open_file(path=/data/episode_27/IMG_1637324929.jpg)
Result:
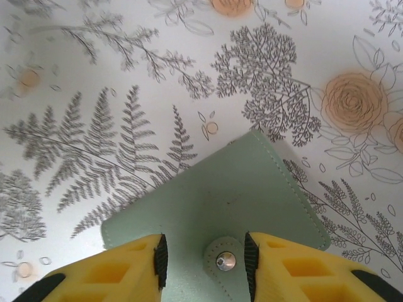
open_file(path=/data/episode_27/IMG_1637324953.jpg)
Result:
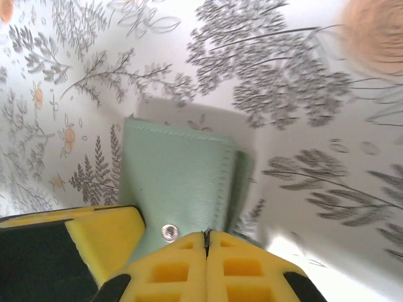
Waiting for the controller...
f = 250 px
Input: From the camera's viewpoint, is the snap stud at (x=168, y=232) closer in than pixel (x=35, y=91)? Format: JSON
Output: {"result": true}
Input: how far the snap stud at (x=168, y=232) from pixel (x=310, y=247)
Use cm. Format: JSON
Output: {"result_cm": 6.9}
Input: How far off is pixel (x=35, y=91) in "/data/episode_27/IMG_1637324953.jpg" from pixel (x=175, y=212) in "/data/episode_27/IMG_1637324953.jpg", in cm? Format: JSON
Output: {"result_cm": 18.5}
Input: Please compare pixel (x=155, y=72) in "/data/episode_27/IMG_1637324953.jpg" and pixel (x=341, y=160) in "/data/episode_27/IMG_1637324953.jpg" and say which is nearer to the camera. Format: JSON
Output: {"result": "pixel (x=341, y=160) in \"/data/episode_27/IMG_1637324953.jpg\""}
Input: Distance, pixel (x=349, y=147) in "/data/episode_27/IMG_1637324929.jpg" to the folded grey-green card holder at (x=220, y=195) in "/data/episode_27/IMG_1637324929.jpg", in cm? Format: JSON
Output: {"result_cm": 8.8}
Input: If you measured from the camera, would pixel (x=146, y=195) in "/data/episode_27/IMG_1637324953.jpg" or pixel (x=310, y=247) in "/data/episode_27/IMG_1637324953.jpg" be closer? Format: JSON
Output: {"result": "pixel (x=310, y=247) in \"/data/episode_27/IMG_1637324953.jpg\""}
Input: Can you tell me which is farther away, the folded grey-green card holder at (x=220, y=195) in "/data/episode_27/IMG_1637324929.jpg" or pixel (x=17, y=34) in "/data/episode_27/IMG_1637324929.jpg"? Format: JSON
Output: {"result": "pixel (x=17, y=34) in \"/data/episode_27/IMG_1637324929.jpg\""}
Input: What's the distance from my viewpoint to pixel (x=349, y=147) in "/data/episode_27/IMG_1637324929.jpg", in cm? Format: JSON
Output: {"result_cm": 15.1}
